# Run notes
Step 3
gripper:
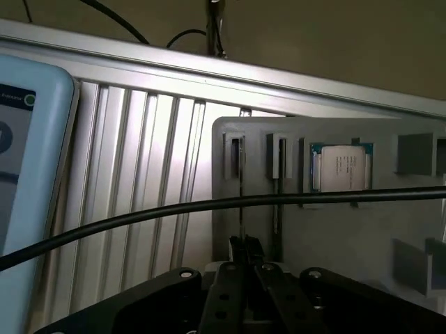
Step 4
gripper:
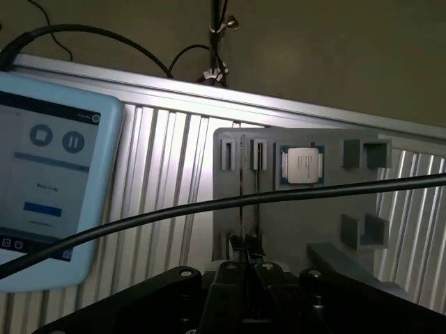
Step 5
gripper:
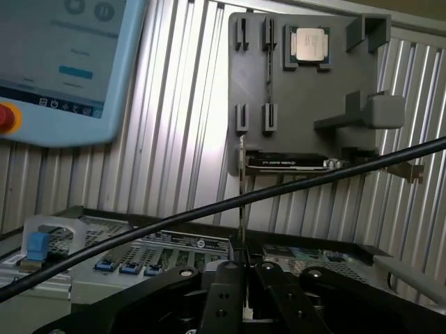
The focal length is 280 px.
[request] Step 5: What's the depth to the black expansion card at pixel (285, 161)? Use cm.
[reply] 30 cm
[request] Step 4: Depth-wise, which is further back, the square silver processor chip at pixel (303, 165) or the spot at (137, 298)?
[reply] the square silver processor chip at pixel (303, 165)
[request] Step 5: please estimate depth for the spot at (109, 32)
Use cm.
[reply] 32 cm
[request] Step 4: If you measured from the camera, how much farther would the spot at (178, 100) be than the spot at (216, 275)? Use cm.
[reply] 23 cm
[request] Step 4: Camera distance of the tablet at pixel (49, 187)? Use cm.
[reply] 29 cm
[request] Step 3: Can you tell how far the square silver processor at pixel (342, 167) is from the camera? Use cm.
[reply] 22 cm
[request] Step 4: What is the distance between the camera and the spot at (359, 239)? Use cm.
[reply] 31 cm
